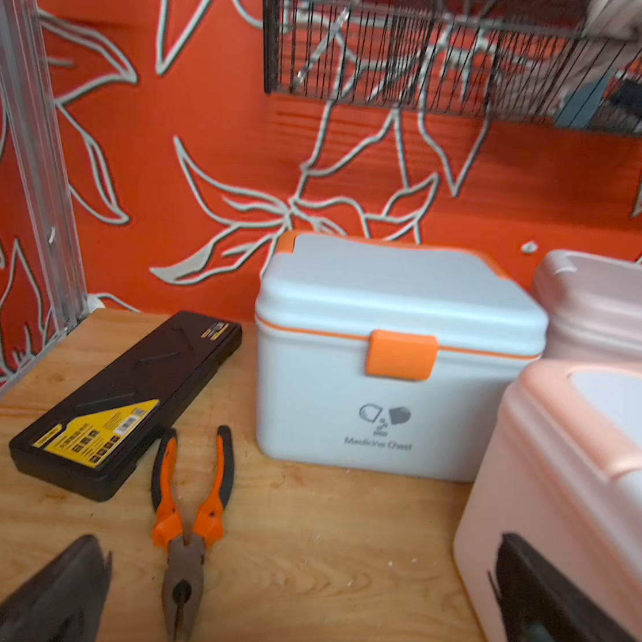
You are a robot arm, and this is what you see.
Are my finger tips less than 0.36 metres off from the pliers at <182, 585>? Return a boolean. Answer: true
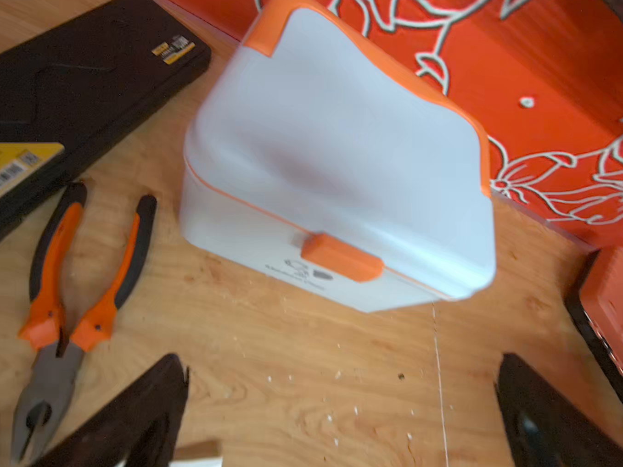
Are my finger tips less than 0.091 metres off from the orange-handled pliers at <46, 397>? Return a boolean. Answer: false
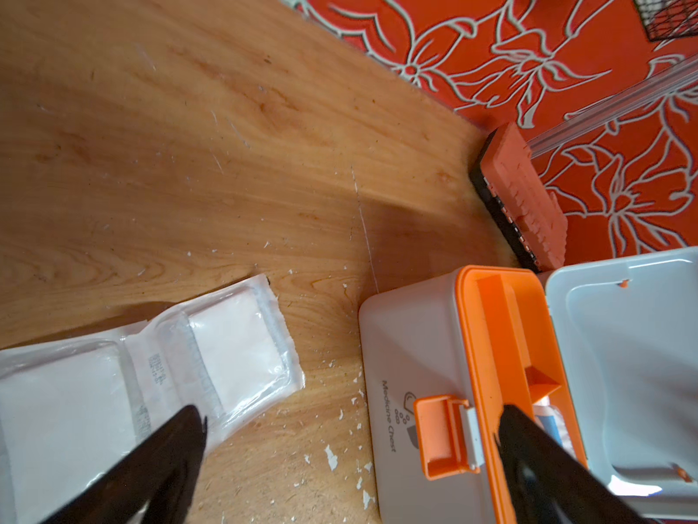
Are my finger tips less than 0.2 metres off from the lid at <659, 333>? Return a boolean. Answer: false
